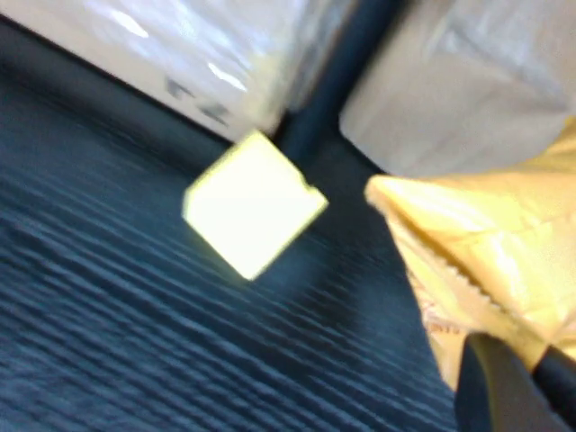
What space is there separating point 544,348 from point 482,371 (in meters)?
0.015

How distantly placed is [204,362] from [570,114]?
0.165 meters

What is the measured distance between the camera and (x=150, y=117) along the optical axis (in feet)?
0.812

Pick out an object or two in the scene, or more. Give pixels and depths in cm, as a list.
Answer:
- bag (486,261): 10.7 cm

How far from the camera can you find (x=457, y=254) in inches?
4.38

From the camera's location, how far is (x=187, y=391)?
0.227 meters

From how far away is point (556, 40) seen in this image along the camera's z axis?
146 mm

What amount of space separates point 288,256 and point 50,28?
13.4 cm

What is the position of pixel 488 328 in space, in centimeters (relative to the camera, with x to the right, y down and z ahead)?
(4.1, 2.0, 11.1)

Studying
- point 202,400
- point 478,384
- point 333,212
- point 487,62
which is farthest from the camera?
point 333,212

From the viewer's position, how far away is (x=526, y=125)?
186mm

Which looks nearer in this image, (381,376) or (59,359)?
(59,359)

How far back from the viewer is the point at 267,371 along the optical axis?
237 millimetres

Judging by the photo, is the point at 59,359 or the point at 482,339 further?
the point at 59,359

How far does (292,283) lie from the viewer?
0.248m

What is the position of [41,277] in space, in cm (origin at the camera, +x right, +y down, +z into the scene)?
(-9.9, 2.0, 22.3)

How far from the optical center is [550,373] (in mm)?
99

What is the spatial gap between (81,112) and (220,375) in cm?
12.9
